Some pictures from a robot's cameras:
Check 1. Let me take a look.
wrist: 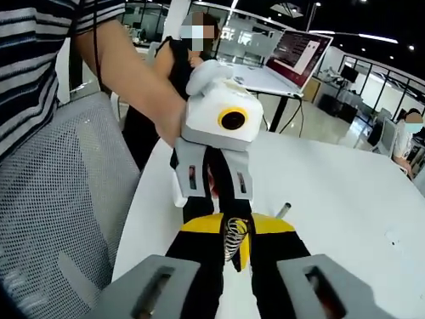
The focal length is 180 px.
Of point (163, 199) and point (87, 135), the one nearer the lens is point (87, 135).
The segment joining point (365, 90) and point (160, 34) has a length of 6.3 m.
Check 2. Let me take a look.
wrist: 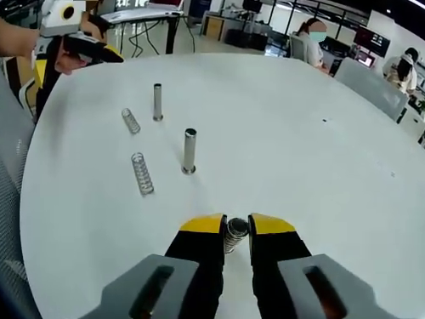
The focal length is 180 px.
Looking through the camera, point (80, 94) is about 0.3 m away.
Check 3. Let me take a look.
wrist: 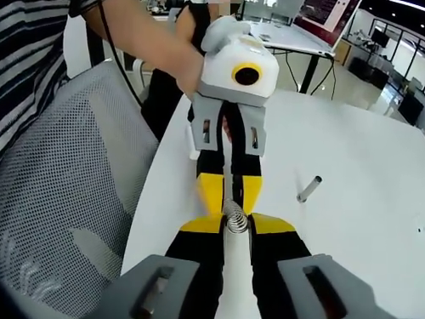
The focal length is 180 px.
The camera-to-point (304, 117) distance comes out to 0.4 m.
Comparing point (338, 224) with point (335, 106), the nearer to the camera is point (338, 224).
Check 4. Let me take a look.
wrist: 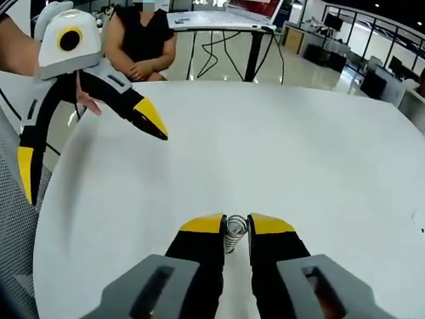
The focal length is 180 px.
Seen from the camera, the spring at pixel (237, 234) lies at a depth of 0.1 m.
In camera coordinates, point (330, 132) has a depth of 0.3 m.
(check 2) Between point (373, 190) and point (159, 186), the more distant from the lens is point (373, 190).
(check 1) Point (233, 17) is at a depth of 4.1 m.
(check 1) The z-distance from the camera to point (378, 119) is 3.0 m.
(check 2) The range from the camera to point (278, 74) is 0.6 m.
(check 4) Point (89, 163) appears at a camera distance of 0.2 m.
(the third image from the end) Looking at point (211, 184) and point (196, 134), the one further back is point (211, 184).
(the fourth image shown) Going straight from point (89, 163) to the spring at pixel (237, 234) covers 0.2 m.
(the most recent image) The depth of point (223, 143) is 0.3 m.
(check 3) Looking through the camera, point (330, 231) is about 0.2 m away.
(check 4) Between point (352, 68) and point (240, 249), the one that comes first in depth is point (240, 249).
